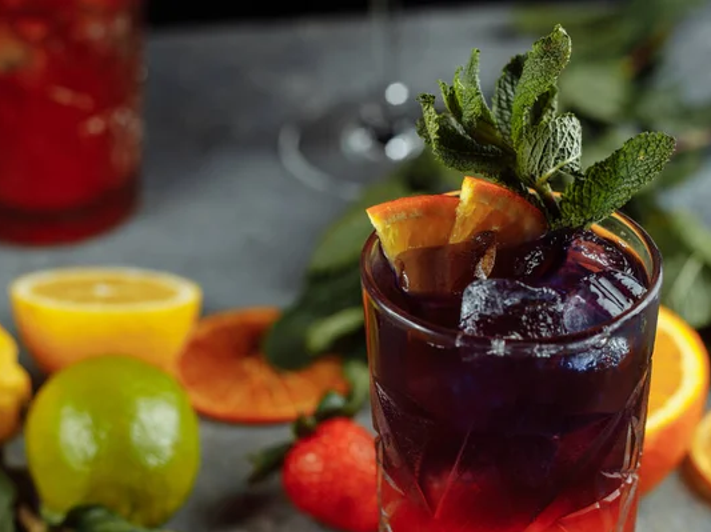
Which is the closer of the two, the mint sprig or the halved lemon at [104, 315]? The mint sprig
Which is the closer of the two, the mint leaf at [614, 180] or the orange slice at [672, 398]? The mint leaf
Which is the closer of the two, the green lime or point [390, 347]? Point [390, 347]
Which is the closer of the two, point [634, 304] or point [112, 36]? Point [634, 304]
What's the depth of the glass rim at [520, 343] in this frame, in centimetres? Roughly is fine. 52 cm
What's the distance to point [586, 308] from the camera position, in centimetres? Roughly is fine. 53 cm
